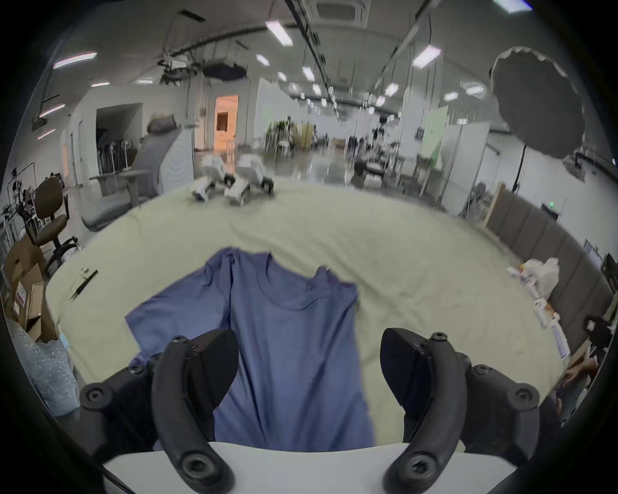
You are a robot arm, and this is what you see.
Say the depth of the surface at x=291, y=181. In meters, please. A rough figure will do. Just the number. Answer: 1.0
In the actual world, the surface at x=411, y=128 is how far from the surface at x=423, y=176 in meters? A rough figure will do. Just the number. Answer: 2.0
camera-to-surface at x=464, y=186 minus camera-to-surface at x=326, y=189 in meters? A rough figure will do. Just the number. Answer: 1.2
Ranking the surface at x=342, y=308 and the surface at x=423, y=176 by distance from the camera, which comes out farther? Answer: surface at x=423, y=176
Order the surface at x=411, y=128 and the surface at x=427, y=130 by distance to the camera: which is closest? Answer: surface at x=427, y=130
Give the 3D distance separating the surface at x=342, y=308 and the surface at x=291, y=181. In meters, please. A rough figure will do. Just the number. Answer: 0.8
